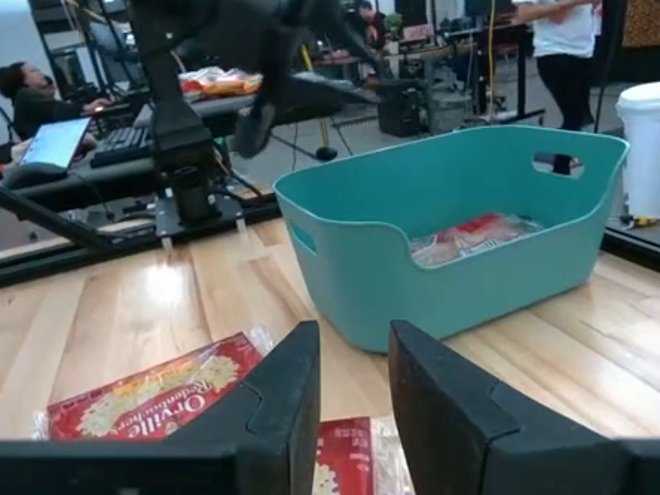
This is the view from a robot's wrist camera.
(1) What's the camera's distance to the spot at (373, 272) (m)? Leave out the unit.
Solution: 0.336
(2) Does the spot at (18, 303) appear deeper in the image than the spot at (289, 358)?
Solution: yes
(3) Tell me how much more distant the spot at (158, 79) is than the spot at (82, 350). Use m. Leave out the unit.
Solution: 0.165
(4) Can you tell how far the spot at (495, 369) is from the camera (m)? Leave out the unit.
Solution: 0.346
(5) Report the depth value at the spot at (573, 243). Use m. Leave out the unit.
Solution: 0.394
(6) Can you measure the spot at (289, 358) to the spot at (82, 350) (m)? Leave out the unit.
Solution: 0.441
